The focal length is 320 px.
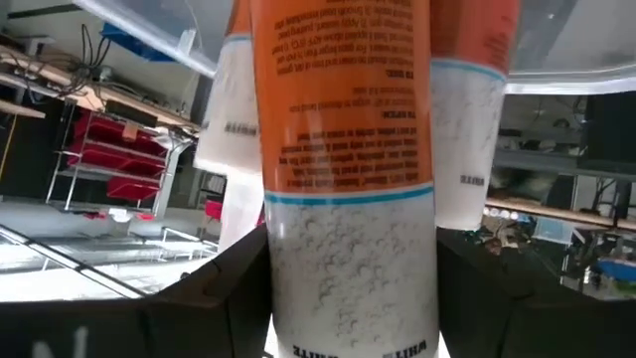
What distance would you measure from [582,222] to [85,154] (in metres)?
4.742

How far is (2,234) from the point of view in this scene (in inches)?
146.74

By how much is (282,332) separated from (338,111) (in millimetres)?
57

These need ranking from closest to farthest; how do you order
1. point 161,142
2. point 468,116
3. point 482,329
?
point 482,329 → point 468,116 → point 161,142

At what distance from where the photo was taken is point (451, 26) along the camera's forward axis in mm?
102

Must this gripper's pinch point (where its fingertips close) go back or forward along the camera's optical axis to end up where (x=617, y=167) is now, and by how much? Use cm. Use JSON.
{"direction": "forward", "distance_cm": 156.1}

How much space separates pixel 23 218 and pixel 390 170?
17.104 feet

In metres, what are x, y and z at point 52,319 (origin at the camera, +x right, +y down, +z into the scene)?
(-0.029, 0.015, 0.035)

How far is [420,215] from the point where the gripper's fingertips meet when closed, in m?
0.037

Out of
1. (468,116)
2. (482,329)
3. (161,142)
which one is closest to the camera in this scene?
(482,329)

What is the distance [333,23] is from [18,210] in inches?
203.21

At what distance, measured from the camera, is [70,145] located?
365.8cm

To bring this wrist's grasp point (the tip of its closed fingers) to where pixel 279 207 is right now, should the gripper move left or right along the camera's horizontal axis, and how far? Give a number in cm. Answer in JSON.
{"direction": "left", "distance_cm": 2.0}

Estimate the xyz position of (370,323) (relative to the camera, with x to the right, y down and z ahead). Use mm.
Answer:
(11, 32, 73)

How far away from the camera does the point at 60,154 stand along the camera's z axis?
366.8 centimetres

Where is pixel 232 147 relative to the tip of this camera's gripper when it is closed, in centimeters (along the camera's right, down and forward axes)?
(-4.2, -3.1, 0.6)

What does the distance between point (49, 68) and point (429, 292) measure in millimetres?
1716

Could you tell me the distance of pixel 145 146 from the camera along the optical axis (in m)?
4.294

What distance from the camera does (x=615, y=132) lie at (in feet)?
5.350

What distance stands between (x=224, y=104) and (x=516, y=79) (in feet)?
0.402

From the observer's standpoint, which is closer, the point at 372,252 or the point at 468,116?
the point at 372,252

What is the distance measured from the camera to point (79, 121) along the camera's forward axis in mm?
3660

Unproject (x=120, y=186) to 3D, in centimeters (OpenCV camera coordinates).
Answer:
(-263.8, 5.9, 421.2)

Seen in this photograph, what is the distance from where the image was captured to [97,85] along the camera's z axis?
145.5cm

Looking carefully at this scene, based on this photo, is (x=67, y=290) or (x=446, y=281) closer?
(x=446, y=281)

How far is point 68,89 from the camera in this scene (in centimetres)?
141.7

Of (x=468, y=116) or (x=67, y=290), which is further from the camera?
(x=67, y=290)
